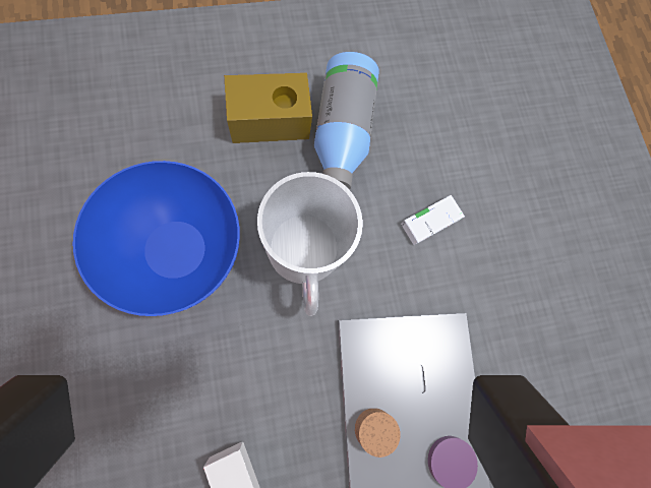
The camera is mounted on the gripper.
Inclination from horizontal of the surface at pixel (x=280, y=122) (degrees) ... 88
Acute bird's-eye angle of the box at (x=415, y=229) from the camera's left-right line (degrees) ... 30
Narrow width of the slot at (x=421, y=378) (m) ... 0.007
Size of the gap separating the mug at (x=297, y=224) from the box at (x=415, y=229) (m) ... 0.068
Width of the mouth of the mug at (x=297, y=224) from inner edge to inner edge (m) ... 0.076
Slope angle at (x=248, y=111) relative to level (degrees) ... 0
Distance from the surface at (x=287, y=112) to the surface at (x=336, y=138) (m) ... 0.055
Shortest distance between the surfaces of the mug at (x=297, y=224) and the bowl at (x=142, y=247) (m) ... 0.019
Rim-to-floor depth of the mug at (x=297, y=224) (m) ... 0.094
